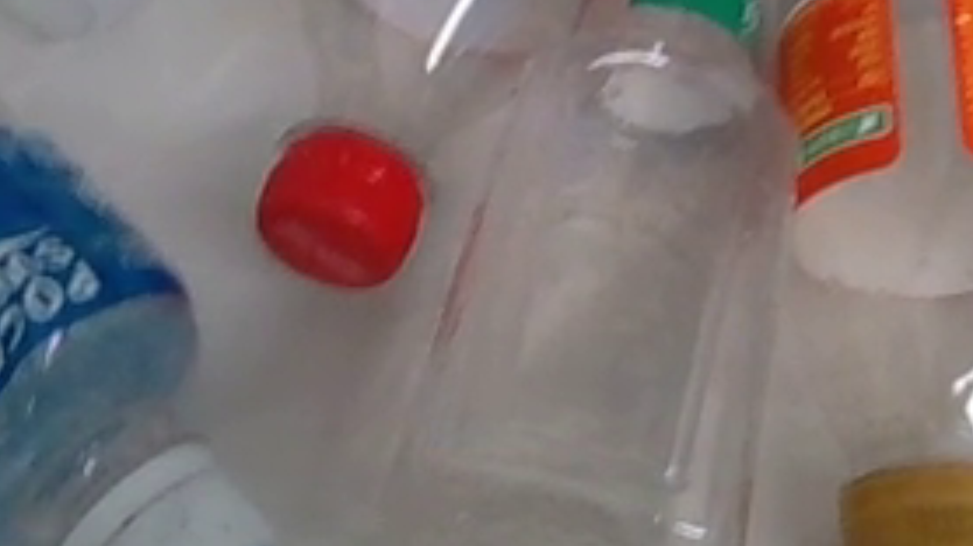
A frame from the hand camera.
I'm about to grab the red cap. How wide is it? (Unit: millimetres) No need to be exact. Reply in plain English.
The true width of the red cap is 29 mm.
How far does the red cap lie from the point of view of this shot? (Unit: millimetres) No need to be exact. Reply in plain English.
The red cap is at a depth of 254 mm.
